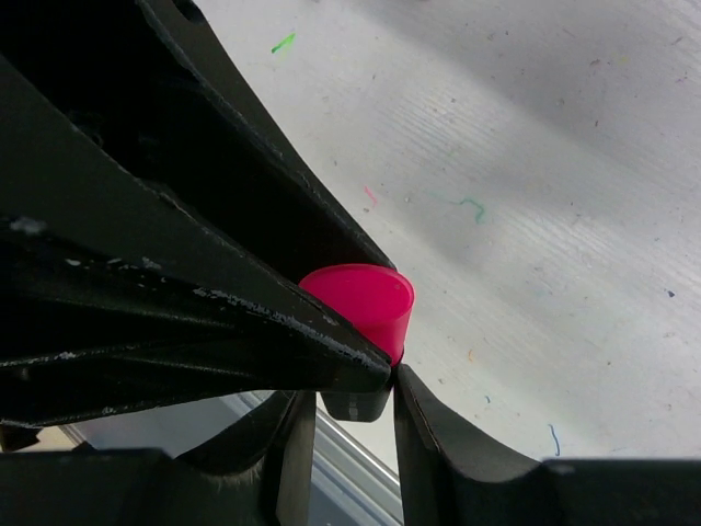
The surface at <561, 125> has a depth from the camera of 18.7 centimetres.
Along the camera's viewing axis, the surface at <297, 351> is 8.1 centimetres out.
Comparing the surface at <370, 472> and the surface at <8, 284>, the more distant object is the surface at <370, 472>.
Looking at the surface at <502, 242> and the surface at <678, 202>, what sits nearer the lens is the surface at <678, 202>.
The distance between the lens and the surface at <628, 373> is 21.9 centimetres.
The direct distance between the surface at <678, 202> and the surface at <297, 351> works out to 17.9 centimetres.
